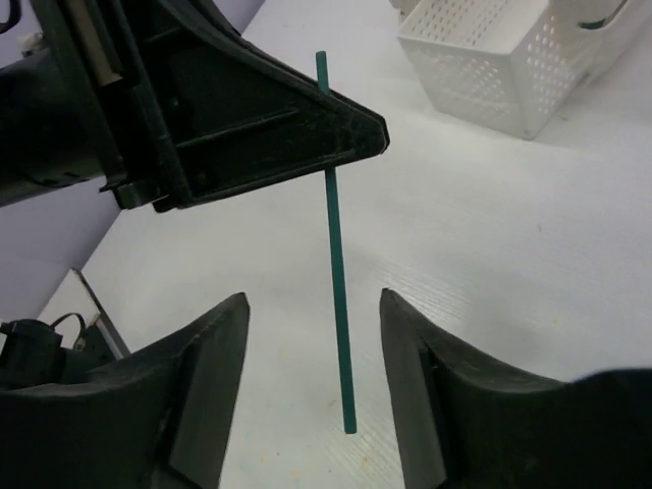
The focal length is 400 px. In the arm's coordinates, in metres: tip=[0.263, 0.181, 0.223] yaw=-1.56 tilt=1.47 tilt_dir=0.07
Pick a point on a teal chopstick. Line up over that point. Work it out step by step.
Teal chopstick: at (322, 65)
Where the gripper would land: (469, 400)
Gap right in the image ≈ 0.024 m, ignoring height (the point only appears left of the landing spot because of the viewpoint)
Gap up in the image ≈ 0.087 m
Image right, in the arm's axes = (cos(yaw), sin(yaw)) = (cos(-1.56), sin(-1.56)) = (0.011, -1.000)
Image up, in the arm's axes = (-sin(yaw), cos(yaw)) = (1.000, 0.011)
Move = gap right × image right + gap up × image up = 0.024 × (0.011, -1.000) + 0.087 × (1.000, 0.011) = (0.087, -0.023) m
Target = tip + move = (0.263, 0.181) + (0.087, -0.023) = (0.350, 0.158) m
Length of the move = √(0.087² + (-0.023)²) = 0.090 m
Lined up to begin with (within 0.02 m)? 0.090 ≥ 0.02, so no
